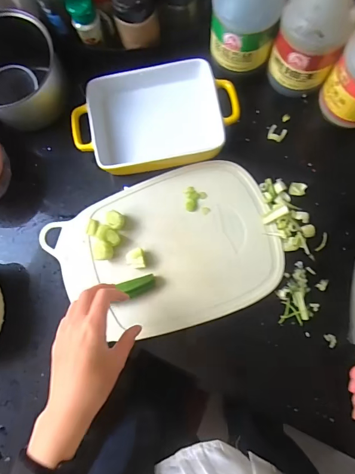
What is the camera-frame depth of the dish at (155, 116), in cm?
52.4
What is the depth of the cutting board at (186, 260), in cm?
50.2
